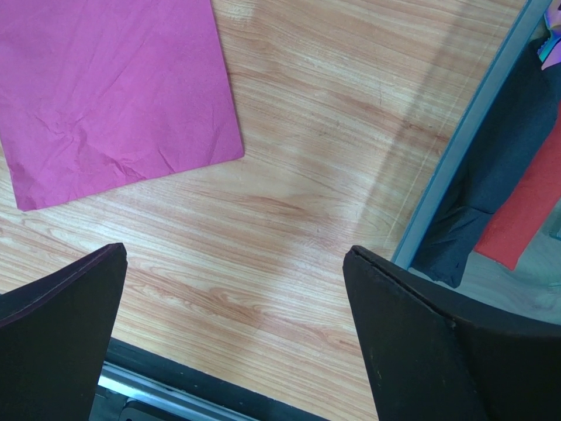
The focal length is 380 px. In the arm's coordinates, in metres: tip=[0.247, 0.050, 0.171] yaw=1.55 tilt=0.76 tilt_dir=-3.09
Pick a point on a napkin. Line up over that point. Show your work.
Napkin: at (94, 88)
Going straight down, the gripper lands at: (250, 206)
Offset right in the picture ≈ -0.125 m
Offset up in the picture ≈ 0.097 m
Picture right, in the arm's axes = (cos(yaw), sin(yaw)) = (cos(1.55), sin(1.55)) = (0.021, 1.000)
Picture up, in the arm's axes = (-sin(yaw), cos(yaw)) = (-1.000, 0.021)
Move = offset right × picture right + offset up × picture up = -0.125 × (0.021, 1.000) + 0.097 × (-1.000, 0.021) = (-0.100, -0.123) m
New position = tip + move = (0.247, 0.050) + (-0.100, -0.123) = (0.147, -0.073) m
Distance to move = √((-0.100)² + (-0.123)²) = 0.159 m
Already lined up (within 0.02 m)? 0.159 ≥ 0.02, so no
